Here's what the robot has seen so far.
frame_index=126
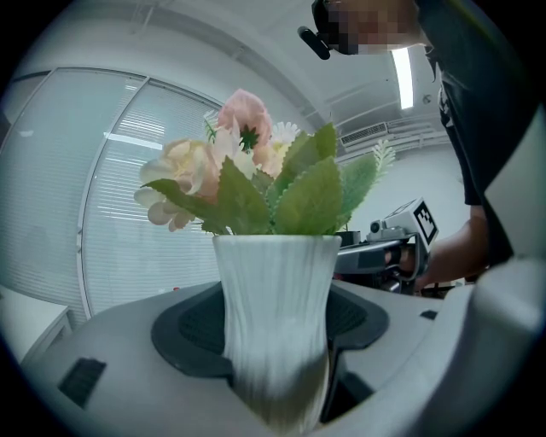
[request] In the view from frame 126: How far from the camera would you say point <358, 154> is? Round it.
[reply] 2.2 m
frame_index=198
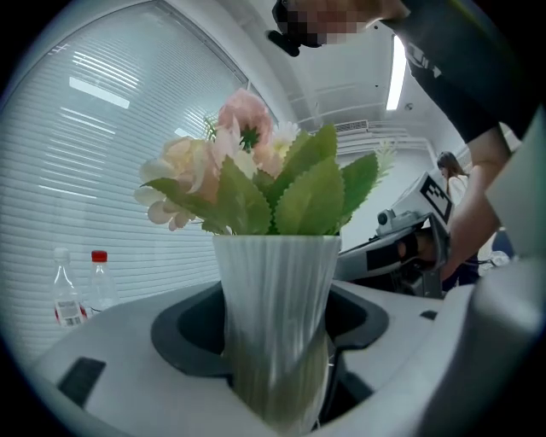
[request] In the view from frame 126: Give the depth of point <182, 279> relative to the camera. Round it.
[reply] 0.7 m
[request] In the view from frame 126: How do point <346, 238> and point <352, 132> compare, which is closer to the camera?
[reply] point <346, 238>
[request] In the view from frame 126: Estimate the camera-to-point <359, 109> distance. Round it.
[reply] 1.8 m
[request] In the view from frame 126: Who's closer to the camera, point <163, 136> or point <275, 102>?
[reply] point <163, 136>
